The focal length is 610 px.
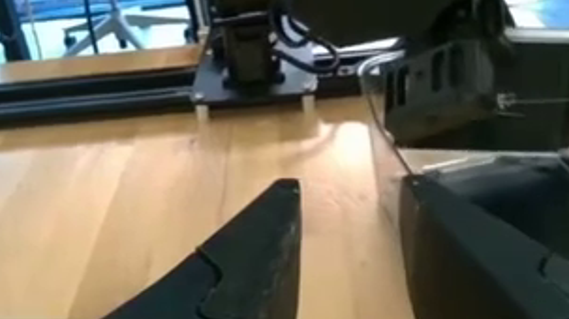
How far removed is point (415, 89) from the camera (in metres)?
0.304

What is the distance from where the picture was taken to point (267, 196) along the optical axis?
0.097 meters

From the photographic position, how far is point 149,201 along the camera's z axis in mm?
522

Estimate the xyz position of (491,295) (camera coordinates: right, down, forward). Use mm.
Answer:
(24, 16, 72)

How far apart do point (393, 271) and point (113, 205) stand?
9.50 inches

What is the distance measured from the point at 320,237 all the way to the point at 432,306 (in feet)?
1.212

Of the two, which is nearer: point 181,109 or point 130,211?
point 130,211

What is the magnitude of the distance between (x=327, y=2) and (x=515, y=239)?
0.510 feet

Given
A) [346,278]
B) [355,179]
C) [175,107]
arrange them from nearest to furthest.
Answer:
[346,278] → [355,179] → [175,107]

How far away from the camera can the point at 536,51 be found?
31.6 centimetres

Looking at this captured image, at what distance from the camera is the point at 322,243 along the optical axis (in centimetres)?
46.0

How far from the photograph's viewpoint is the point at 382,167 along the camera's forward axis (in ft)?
1.738

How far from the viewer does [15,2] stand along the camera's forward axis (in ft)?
6.748

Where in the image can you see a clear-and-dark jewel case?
[511, 89]

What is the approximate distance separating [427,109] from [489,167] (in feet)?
0.712

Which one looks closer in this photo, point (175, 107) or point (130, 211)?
point (130, 211)

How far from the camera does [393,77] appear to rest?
0.316m

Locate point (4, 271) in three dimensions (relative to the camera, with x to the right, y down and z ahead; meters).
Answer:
(-0.209, 0.083, 0.465)
